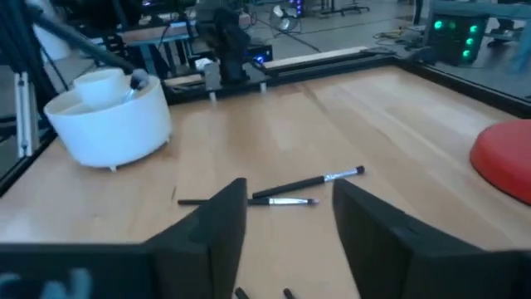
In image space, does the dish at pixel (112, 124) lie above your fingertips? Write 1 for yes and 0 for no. 1
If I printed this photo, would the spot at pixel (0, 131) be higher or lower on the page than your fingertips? higher
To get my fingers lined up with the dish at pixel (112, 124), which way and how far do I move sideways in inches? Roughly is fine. left 8
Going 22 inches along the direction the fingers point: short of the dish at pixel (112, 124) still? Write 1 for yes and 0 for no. 0
